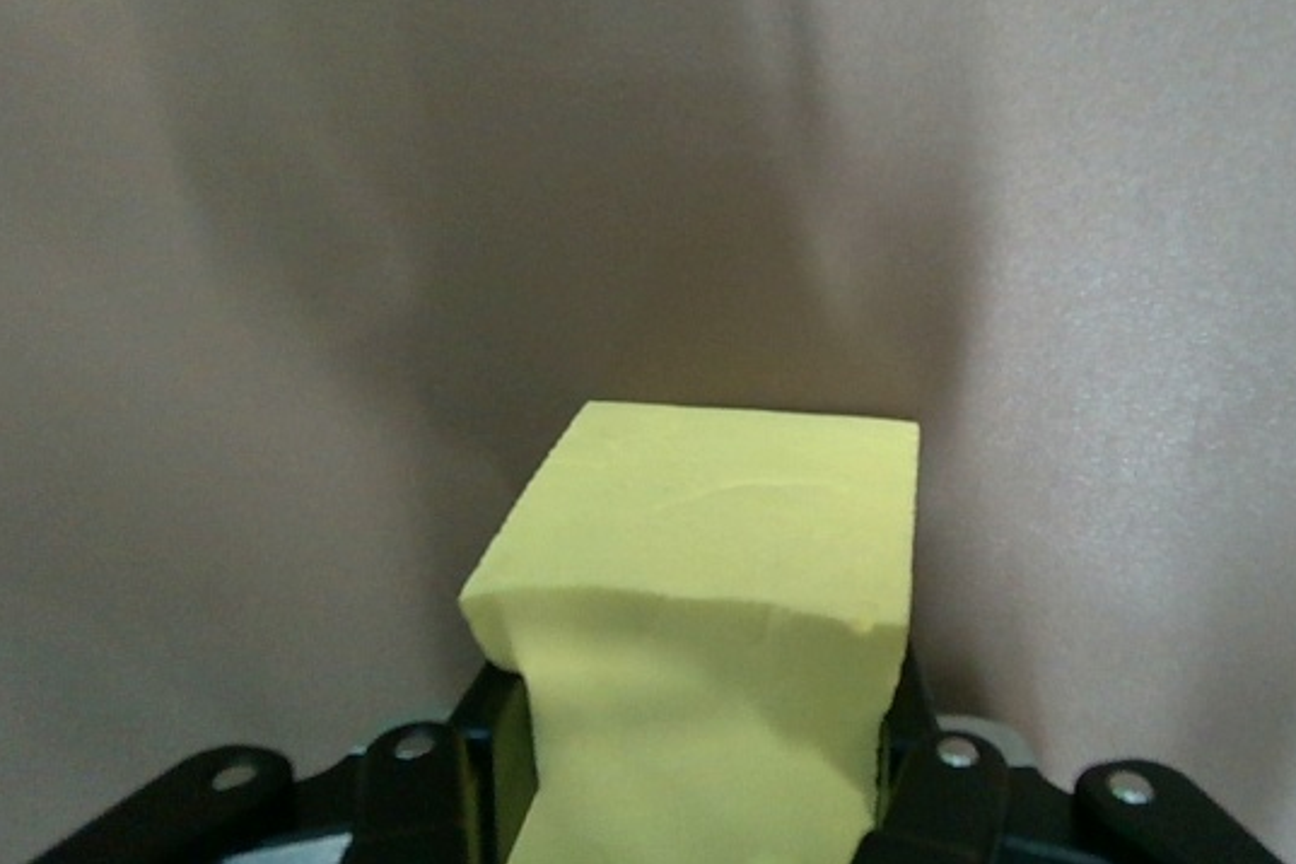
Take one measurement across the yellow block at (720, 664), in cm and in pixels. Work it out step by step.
Actual size ≈ 5.7 cm
Endpoints: (485, 652), (897, 674)
Apparent size = sqrt((897 - 485)^2 + (674 - 652)^2) = 413 px
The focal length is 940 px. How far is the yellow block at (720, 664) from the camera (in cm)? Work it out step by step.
Distance = focal length * actual size / apparent size = 940 * 5.7 / 413 = 13.0 cm
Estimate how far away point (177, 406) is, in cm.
19.4
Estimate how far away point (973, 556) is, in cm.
18.1
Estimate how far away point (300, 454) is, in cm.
19.4
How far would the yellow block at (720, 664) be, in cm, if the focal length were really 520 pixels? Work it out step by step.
Distance = focal length * actual size / apparent size = 520 * 5.7 / 413 = 7.2 cm
